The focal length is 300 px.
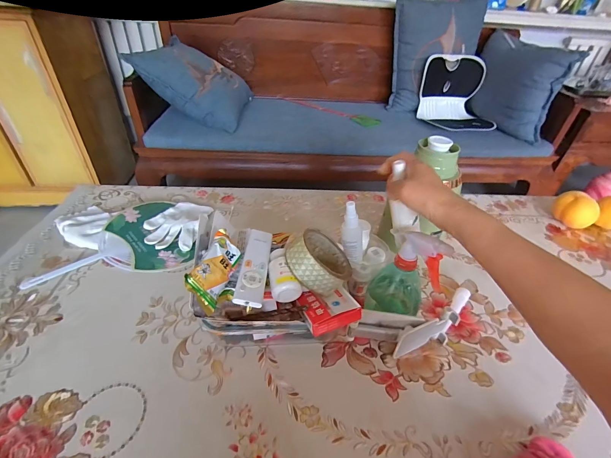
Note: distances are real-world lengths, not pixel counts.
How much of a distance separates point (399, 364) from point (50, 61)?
160.7 cm

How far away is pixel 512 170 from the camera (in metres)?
1.501

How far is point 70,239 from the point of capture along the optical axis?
23.54 inches

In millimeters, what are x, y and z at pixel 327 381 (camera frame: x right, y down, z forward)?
(31, 211, 416)

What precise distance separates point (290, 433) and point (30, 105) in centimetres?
176.0

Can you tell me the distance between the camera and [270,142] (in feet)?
4.562

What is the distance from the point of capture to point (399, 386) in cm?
41.5

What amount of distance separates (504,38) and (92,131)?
82.38 inches

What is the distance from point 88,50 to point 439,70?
5.796ft

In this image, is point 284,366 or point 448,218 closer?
point 448,218

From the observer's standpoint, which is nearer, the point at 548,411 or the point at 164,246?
the point at 548,411

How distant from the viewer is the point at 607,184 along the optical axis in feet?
4.703

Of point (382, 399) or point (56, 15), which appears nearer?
point (382, 399)

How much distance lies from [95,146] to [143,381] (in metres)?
1.482

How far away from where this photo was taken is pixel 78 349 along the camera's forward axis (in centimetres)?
43.5

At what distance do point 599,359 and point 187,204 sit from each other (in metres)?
0.714

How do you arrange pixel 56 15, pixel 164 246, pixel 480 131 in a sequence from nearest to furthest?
pixel 164 246 < pixel 56 15 < pixel 480 131

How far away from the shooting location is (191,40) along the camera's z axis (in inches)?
64.02

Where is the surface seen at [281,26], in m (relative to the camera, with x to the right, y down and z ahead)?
(-0.125, -1.065, 1.575)

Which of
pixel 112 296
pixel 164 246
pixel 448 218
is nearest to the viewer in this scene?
pixel 448 218

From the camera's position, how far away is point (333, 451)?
0.353 metres

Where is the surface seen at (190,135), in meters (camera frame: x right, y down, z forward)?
(-0.513, -0.421, 1.343)

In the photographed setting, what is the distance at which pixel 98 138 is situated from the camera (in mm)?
1507
